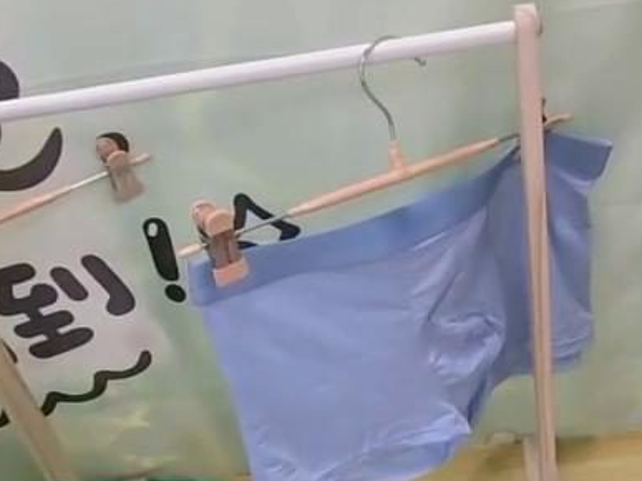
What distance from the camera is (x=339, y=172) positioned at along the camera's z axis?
0.620 meters

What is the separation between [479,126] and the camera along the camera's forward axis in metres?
0.599

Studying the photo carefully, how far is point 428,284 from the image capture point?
563 millimetres

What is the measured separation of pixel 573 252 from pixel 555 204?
0.050 m

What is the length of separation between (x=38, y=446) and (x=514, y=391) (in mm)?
439

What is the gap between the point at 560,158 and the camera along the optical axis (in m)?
0.587

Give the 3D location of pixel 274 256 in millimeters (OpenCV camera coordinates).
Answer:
(-28, 12, 494)

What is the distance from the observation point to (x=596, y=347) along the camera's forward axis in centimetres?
68.6

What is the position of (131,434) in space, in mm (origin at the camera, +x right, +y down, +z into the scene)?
(-193, 219, 790)

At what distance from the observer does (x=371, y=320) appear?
0.547 m

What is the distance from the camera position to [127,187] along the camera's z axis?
641 millimetres

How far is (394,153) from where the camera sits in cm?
51.8

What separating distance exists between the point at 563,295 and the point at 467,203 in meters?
0.146

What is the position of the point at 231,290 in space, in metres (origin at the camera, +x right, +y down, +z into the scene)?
(-0.054, 0.035, 0.485)

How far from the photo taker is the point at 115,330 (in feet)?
2.352
